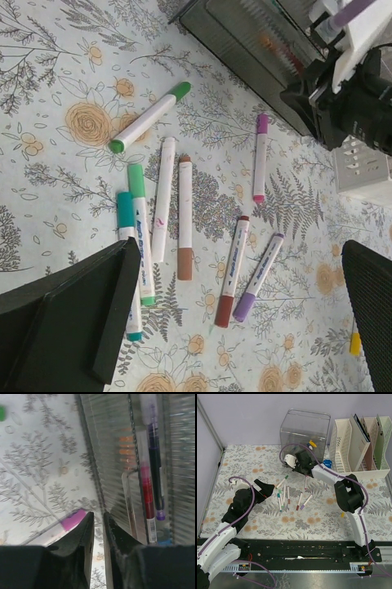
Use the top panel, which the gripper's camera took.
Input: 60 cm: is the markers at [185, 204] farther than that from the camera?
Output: no
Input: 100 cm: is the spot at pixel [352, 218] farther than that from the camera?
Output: no
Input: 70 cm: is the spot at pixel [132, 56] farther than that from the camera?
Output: no
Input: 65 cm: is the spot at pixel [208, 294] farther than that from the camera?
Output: no
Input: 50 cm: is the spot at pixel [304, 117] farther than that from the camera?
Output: no
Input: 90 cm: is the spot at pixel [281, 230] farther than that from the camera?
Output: no
